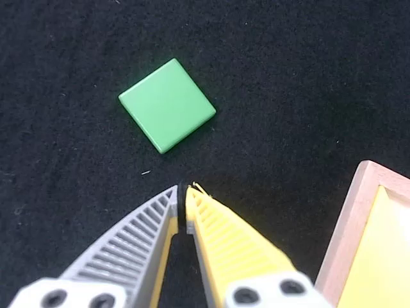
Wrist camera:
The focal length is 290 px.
Side to side, the width of the green square near [167, 106] is about 3.6 cm.
The distance from the camera to the green square near [167, 106] is 14.4 cm.
